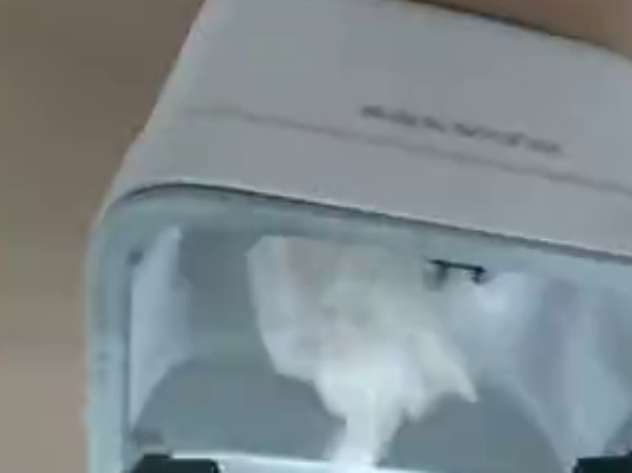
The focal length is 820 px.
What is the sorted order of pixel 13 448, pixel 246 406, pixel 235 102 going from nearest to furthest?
pixel 235 102, pixel 246 406, pixel 13 448

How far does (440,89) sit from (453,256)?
0.197 ft

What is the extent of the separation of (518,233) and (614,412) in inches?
3.66

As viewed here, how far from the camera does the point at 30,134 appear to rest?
301mm

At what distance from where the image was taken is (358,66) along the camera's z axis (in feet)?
0.679

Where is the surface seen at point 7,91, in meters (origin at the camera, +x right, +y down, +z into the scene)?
(-0.101, -0.049, 0.291)

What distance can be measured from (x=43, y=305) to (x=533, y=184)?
9.62 inches

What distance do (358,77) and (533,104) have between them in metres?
0.047

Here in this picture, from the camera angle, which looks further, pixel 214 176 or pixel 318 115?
pixel 318 115

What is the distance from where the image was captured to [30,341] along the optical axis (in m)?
0.374

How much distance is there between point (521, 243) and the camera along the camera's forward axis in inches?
6.31

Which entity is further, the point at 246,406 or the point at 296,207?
the point at 246,406

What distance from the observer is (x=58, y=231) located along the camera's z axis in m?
0.331

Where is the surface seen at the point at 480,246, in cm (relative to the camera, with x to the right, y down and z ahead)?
(3.3, 0.2, 16.0)

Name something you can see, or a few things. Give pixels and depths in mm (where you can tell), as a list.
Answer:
- stainless steel trash bin (409,150): 180 mm
- used tissue (354,328)

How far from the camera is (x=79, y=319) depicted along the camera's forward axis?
0.364 m

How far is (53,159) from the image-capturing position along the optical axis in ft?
1.009

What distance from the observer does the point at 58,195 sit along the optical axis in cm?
31.9
